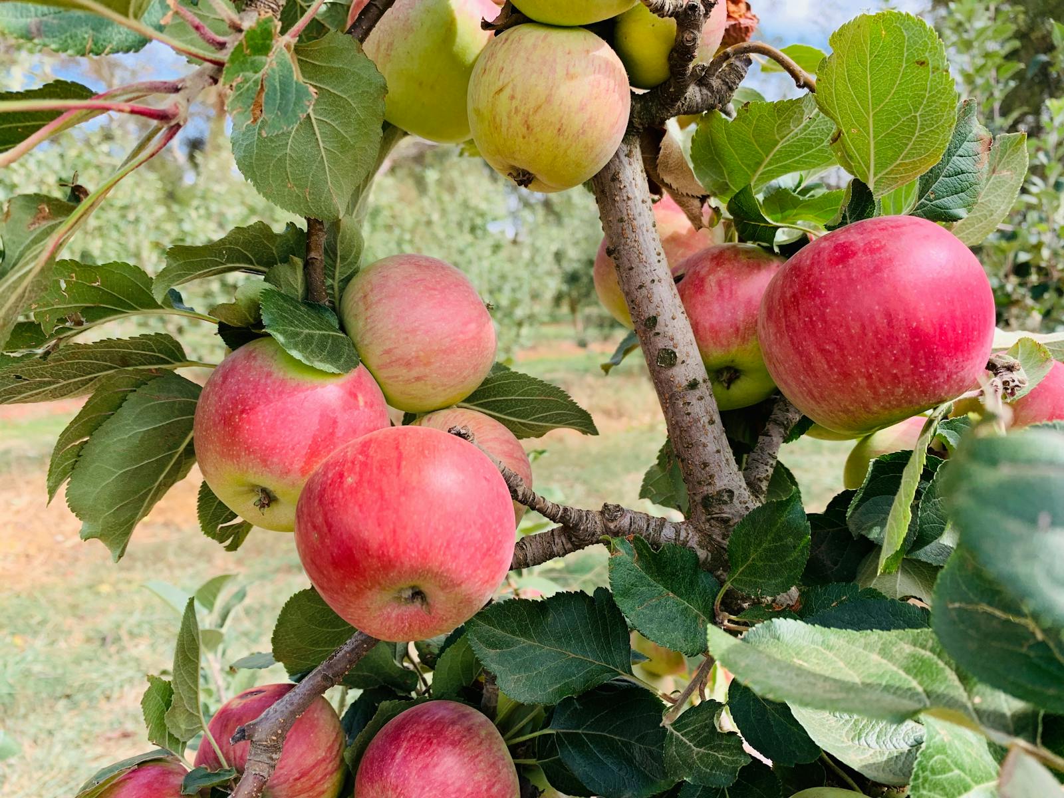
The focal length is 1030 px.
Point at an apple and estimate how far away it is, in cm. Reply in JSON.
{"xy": [877, 322], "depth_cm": 34.2}
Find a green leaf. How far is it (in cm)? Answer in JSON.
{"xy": [322, 133], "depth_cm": 35.2}
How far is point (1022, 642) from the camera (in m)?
0.217
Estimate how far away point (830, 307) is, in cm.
34.6
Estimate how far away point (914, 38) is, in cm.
33.5
